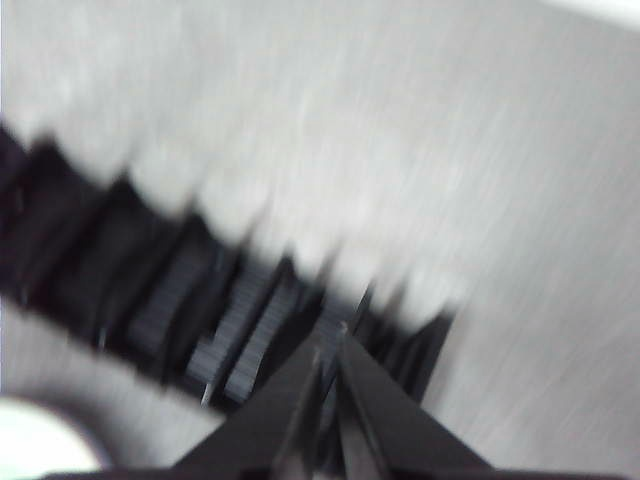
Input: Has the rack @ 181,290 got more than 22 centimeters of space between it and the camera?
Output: yes
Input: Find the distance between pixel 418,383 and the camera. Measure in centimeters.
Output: 25.8 centimeters
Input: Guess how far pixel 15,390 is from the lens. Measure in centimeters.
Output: 32.6 centimeters
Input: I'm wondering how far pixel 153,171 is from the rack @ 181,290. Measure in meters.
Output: 0.134 meters
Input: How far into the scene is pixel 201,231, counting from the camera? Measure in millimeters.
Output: 375 millimeters
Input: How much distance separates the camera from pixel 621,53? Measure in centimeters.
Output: 47.6 centimeters
